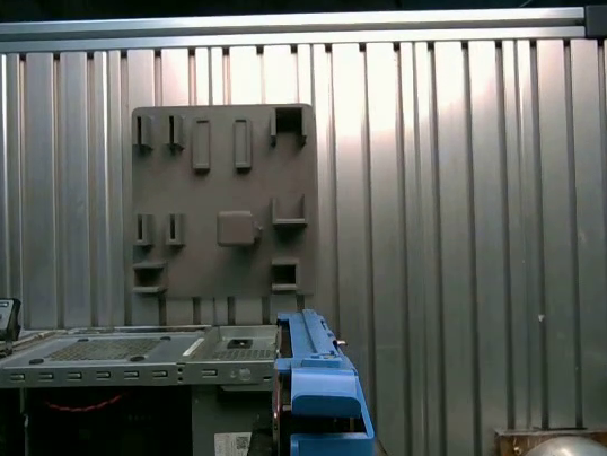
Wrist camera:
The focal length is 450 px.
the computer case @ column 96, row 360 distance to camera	13.5 inches
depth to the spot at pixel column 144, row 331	18.6 inches
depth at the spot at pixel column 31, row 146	20.1 inches
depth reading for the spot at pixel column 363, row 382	20.0 inches
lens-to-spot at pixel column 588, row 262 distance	20.6 inches
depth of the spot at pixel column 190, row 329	18.9 inches
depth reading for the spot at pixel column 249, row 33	20.6 inches
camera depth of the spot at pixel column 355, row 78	20.7 inches
